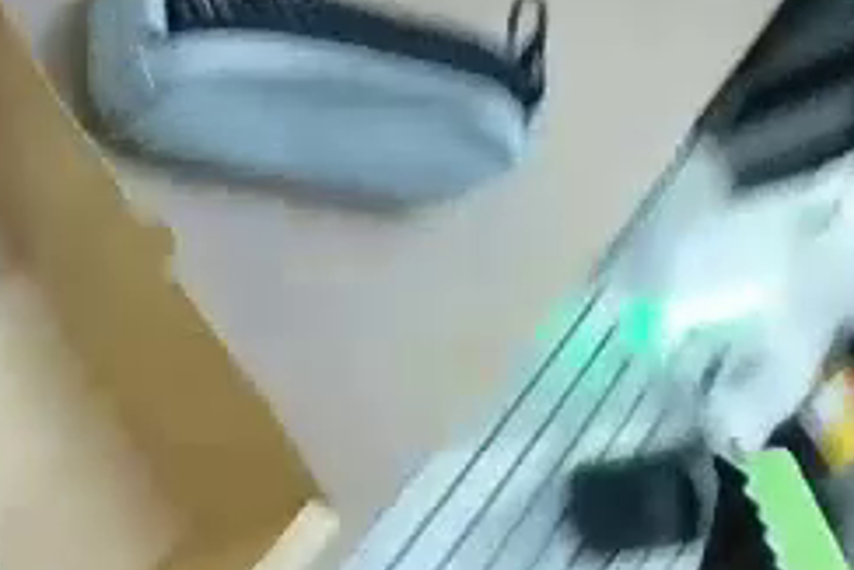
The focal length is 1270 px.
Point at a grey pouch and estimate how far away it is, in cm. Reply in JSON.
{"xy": [302, 75], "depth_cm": 50.5}
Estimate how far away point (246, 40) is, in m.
0.48
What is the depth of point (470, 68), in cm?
54.7
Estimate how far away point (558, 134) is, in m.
0.74
